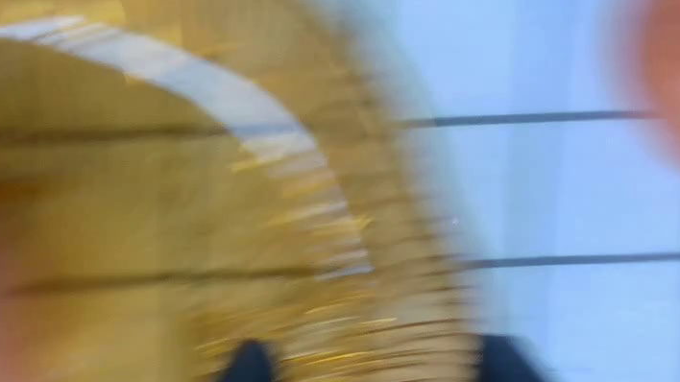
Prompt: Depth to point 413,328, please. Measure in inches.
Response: About 9.6 inches.

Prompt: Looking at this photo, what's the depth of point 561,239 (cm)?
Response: About 24.6 centimetres.

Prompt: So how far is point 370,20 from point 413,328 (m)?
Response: About 0.086 metres.

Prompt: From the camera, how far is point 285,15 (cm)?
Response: About 23.4 centimetres.

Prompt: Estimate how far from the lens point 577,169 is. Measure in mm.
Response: About 244 millimetres.

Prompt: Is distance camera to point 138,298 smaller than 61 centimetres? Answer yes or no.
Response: Yes.

